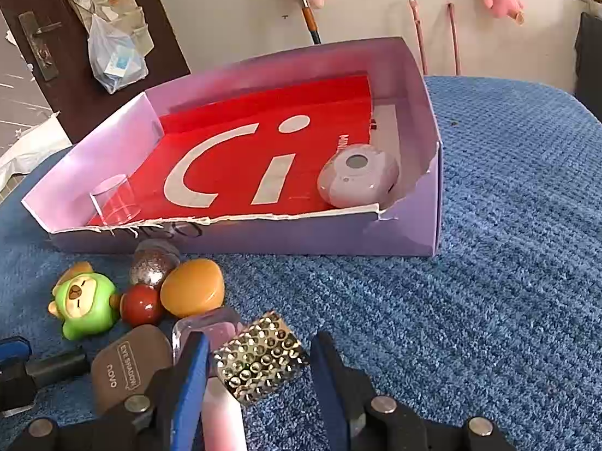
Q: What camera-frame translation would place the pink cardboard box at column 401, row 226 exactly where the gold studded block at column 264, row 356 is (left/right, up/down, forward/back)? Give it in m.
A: left by 0.064; down by 0.050; back by 0.029
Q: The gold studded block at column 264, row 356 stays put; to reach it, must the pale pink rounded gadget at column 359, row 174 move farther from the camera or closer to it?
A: closer
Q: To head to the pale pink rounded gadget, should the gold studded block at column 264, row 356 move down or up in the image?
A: up
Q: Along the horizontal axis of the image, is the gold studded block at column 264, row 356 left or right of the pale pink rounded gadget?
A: left
